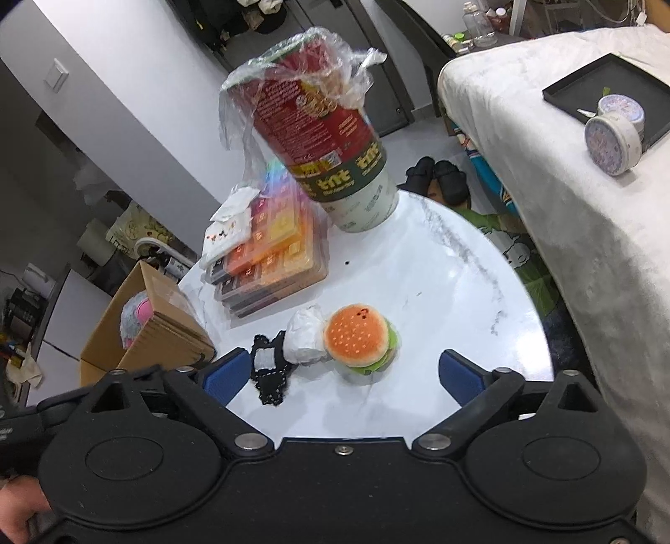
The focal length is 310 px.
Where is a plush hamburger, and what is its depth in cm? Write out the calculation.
Position in the image: (359, 339)
Edges: (330, 319), (392, 356)
Size in pixels = √((392 − 330)² + (356 − 319)²) = 72 px
Physical size ≈ 5.8 cm
Distance from the camera = focal length × physical size ÷ size in pixels = 310 × 5.8 ÷ 72 = 25.0 cm
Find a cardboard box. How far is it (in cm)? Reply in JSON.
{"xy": [171, 340], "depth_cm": 28.8}
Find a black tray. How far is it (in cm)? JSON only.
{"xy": [580, 89], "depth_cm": 58.3}
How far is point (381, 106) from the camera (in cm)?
161.3
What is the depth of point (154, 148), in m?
0.76
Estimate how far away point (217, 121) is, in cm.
111.0
